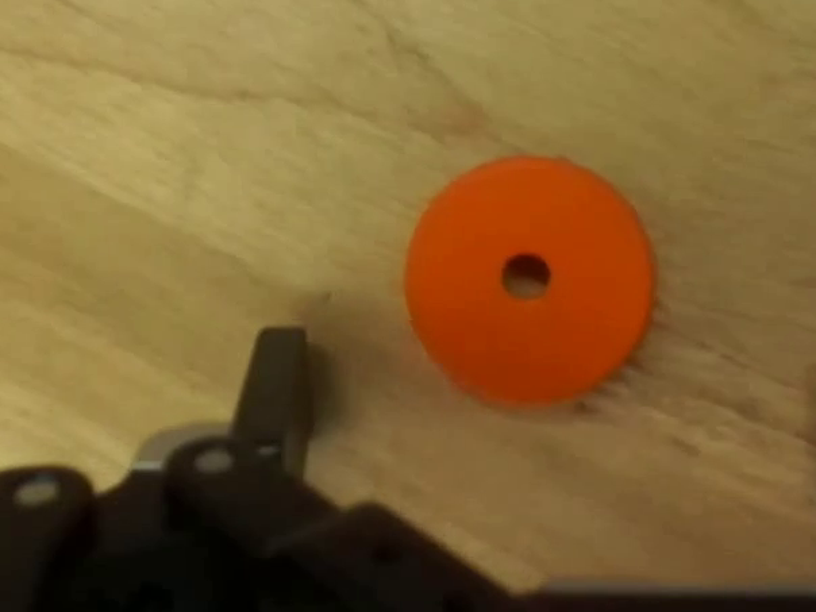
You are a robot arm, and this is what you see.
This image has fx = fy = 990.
With x increasing rightward, is the step dx from the wooden board at column 27, row 46 to the image centre positive? Return JSON.
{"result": "yes"}

If this photo were rotated a quarter turn clockwise, which part would the orange disc at column 531, row 260 end up in, bottom or top? Return JSON.
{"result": "bottom"}

Which image half, left or right, should the arm drop a lid in so it is on the other side from the part of the wooden board at column 27, row 46? Return JSON.
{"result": "right"}

